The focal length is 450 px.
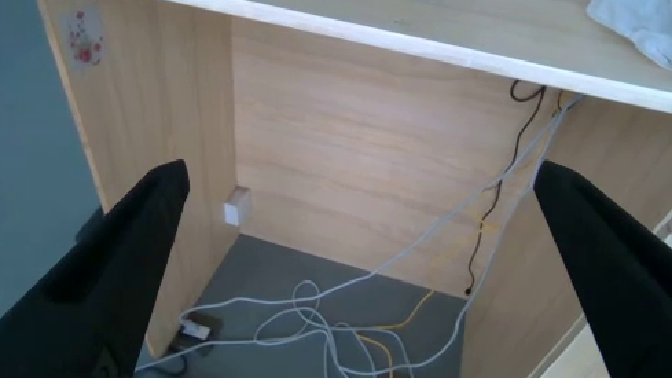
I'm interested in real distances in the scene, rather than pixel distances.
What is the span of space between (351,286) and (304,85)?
58.8cm

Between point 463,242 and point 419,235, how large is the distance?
0.113m

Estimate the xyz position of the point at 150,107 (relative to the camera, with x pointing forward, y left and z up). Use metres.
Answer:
(0.776, 0.320, 0.139)

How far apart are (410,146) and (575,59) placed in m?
0.614

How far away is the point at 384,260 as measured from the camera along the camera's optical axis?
129.2 cm

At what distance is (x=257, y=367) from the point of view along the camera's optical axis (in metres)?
1.113

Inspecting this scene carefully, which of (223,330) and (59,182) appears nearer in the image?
(223,330)

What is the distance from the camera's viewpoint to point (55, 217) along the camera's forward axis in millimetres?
1377

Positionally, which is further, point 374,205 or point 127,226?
point 374,205

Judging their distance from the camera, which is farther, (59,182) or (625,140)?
(59,182)

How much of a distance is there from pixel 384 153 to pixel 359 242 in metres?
0.316

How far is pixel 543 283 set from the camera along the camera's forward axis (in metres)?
0.777

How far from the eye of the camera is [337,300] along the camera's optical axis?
1251 millimetres

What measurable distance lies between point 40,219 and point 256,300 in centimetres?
73.4

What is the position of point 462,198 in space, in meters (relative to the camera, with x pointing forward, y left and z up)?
(1.086, -0.303, -0.024)

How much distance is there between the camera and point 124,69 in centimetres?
68.3

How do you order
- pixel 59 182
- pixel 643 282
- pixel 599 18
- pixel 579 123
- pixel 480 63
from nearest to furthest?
pixel 643 282 → pixel 480 63 → pixel 599 18 → pixel 579 123 → pixel 59 182

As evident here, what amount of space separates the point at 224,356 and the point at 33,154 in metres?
1.018

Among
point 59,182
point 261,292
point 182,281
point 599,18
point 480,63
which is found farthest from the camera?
point 59,182

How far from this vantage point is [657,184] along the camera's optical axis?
1.723 feet

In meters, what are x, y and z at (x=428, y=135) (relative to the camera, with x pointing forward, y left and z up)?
(1.006, -0.204, 0.118)

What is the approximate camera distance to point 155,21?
71.9cm

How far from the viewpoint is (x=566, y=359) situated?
66.0 centimetres
